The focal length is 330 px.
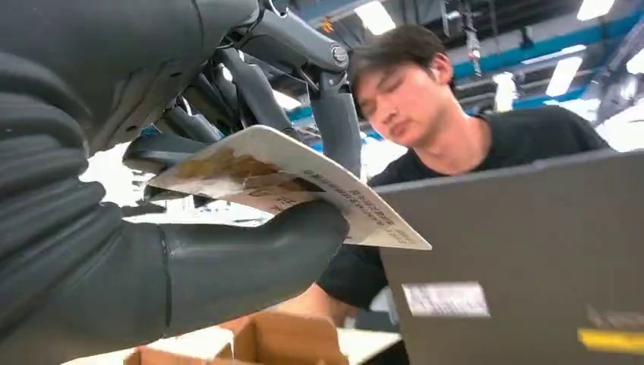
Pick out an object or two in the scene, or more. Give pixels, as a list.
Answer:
- person [456,129]
- cardboard box [280,342]
- open laptop lid [531,266]
- white card [288,186]

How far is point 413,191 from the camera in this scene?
251 mm

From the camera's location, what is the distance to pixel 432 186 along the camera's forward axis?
0.797ft

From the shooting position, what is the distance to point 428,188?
0.245m
